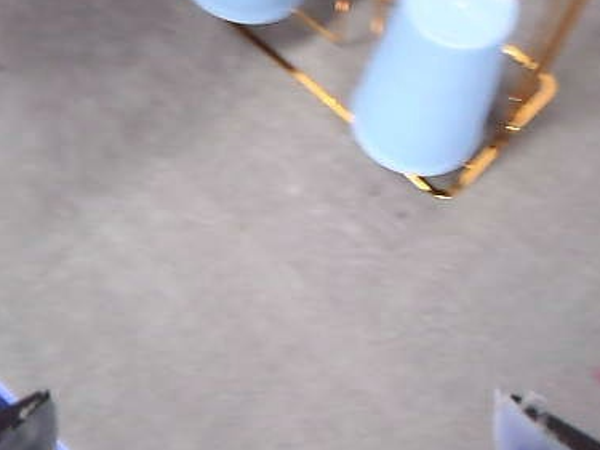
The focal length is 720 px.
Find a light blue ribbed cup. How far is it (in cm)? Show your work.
Position in the image: (429, 82)
Endpoints: (376, 47), (498, 85)
Apparent size = sqrt((498 - 376)^2 + (85 - 47)^2) = 128 px
Physical size: about 7.0 cm
Distance = focal length * physical size / apparent size = 720 * 7.0 / 128 = 39.4 cm
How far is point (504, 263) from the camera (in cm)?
47.2
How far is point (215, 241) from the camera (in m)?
0.472
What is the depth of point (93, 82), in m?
0.506
